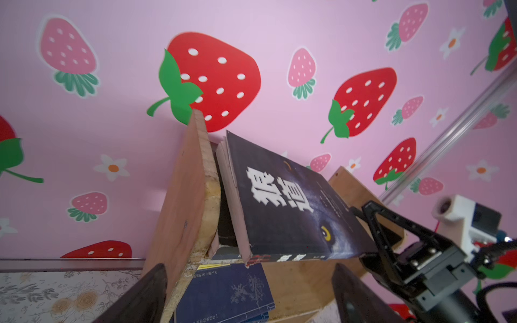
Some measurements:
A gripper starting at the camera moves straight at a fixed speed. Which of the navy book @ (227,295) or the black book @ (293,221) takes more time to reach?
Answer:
the navy book
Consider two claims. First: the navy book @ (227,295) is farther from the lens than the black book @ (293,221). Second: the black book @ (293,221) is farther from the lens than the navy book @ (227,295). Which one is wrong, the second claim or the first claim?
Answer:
the second claim
